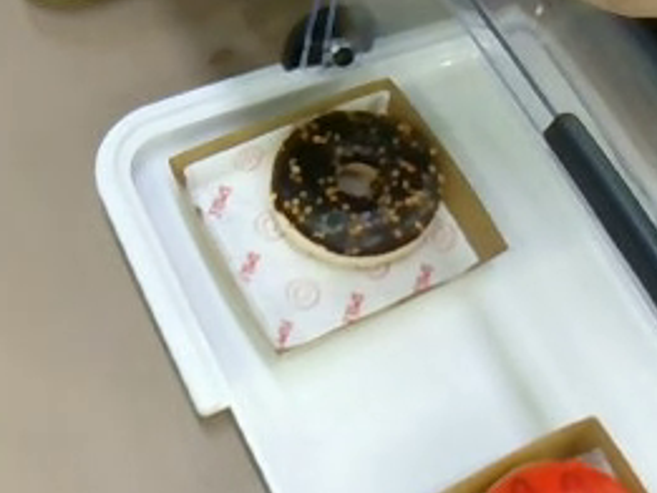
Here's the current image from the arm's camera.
Question: How far back from the lens is the point at (600, 408)? No need to be exact. Spell it out.
Answer: forty-eight centimetres

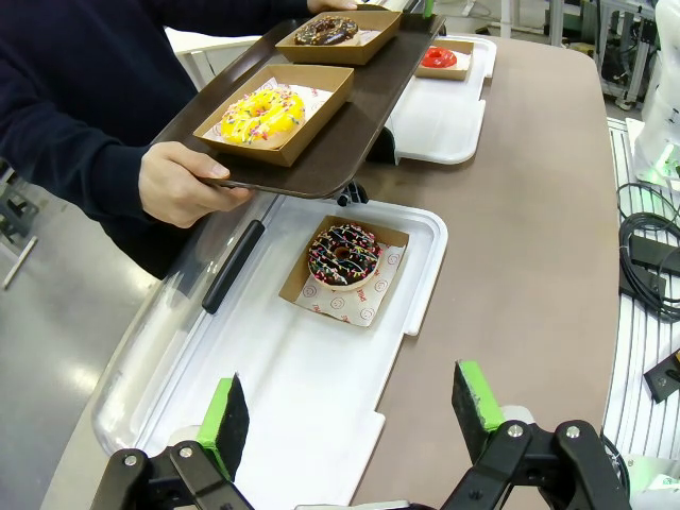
Question: How far back from the lens is the point at (474, 49)? No need to be exact. Spell it out.
Answer: seventy-seven centimetres

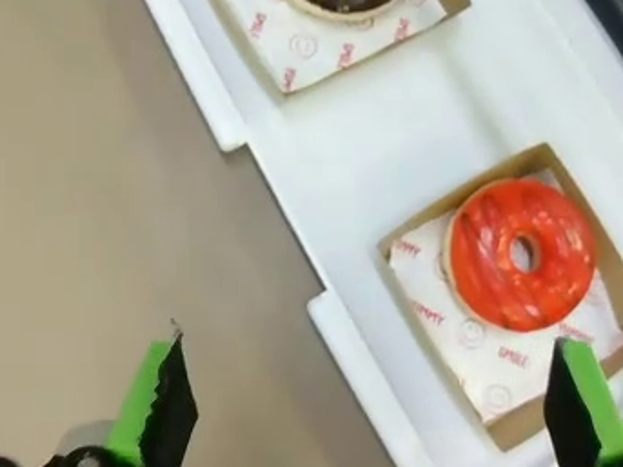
Question: How far back from the lens is the point at (385, 338)? No need to be exact. Spell it out.
Answer: thirty-eight centimetres

